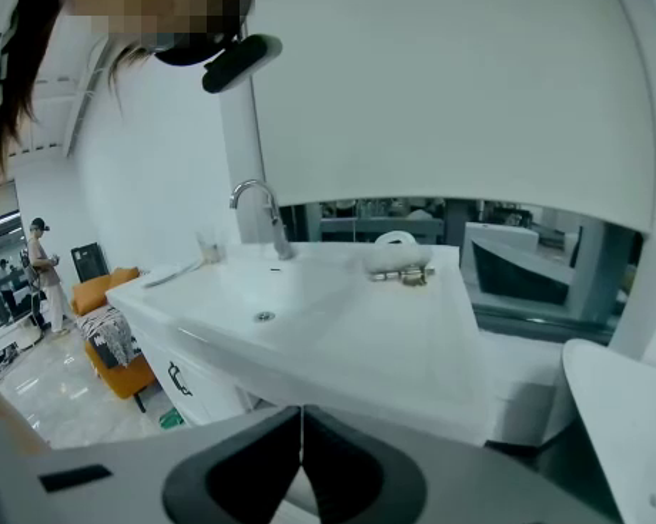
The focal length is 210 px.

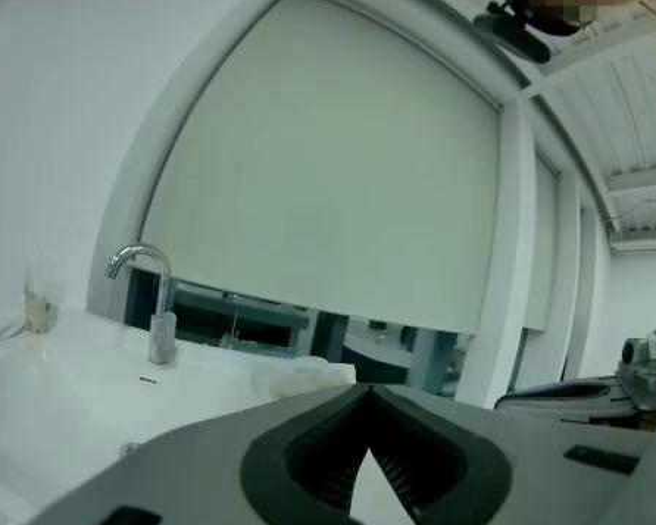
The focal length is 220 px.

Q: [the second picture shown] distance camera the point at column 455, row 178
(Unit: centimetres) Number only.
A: 98.3
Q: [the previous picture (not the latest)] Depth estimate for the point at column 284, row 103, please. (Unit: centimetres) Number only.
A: 78.0
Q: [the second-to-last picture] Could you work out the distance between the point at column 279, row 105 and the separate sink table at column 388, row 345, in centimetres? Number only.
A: 96.0
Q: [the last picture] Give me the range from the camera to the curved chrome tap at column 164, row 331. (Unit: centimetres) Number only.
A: 40.3
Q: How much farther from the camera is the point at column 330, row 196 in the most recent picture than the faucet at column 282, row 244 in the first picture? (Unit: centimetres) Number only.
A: 17.1
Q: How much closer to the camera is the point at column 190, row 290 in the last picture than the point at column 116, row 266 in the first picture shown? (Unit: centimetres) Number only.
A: 64.5
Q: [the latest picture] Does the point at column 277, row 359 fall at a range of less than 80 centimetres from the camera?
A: Yep
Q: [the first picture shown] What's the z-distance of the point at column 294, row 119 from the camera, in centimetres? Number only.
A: 78.8
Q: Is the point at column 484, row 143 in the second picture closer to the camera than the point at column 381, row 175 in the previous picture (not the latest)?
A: Nope
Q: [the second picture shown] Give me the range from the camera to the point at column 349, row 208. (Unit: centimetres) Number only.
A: 82.9
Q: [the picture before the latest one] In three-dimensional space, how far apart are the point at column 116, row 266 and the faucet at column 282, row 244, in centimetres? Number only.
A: 259.8
